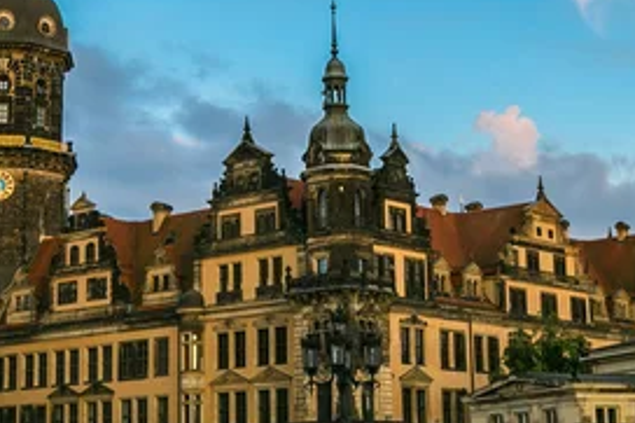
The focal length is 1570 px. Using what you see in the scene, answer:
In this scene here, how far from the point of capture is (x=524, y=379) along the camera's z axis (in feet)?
253

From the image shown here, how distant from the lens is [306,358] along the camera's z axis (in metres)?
30.6

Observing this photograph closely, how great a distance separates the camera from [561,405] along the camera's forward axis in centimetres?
7378

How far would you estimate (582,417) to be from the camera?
237 ft

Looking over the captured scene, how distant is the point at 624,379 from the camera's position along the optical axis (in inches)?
2961
